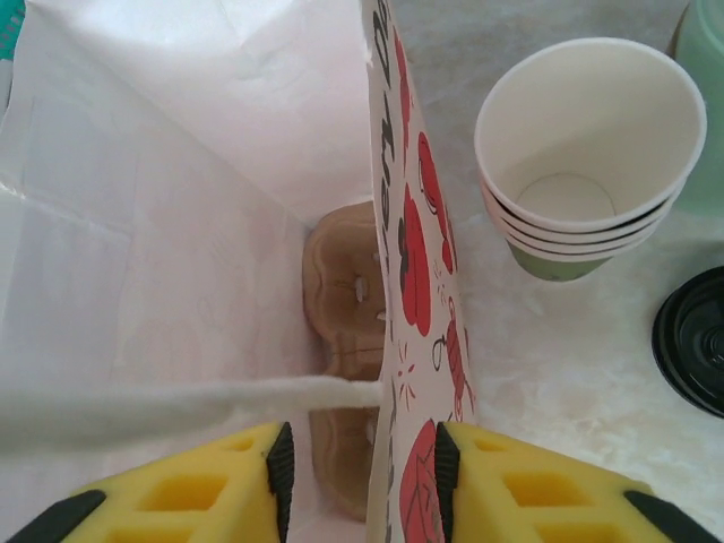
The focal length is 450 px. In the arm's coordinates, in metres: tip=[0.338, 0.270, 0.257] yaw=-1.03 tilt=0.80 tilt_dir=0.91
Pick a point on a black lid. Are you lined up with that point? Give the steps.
Black lid: pixel (692, 339)
Spot straight below the gripper: (485, 415)
Offset right in the image ≈ 0.128 m
Offset up in the image ≈ 0.043 m
Image right, in the arm's axes = (cos(yaw), sin(yaw)) = (cos(-1.03), sin(-1.03)) = (0.515, -0.857)
Image up, in the arm's axes = (-sin(yaw), cos(yaw)) = (0.857, 0.515)
Move = offset right × image right + offset up × image up = 0.128 × (0.515, -0.857) + 0.043 × (0.857, 0.515) = (0.103, -0.088) m
Goal = tip + move = (0.338, 0.270) + (0.103, -0.088) = (0.441, 0.182) m
Length of the move = √(0.103² + (-0.088)²) = 0.135 m
Lined up (within 0.02 m)? 0.135 ≥ 0.02, so no
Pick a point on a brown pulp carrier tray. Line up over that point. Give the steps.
Brown pulp carrier tray: pixel (345, 296)
Spot straight below the gripper: (485, 415)
Offset right in the image ≈ -0.086 m
Offset up in the image ≈ 0.083 m
Image right, in the arm's axes = (cos(yaw), sin(yaw)) = (cos(-1.03), sin(-1.03)) = (0.515, -0.857)
Image up, in the arm's axes = (-sin(yaw), cos(yaw)) = (0.857, 0.515)
Move = offset right × image right + offset up × image up = -0.086 × (0.515, -0.857) + 0.083 × (0.857, 0.515) = (0.027, 0.116) m
Goal = tip + move = (0.338, 0.270) + (0.027, 0.116) = (0.365, 0.386) m
Length of the move = √(0.027² + 0.116²) = 0.119 m
Already lined up (within 0.02 m)? 0.119 ≥ 0.02, so no
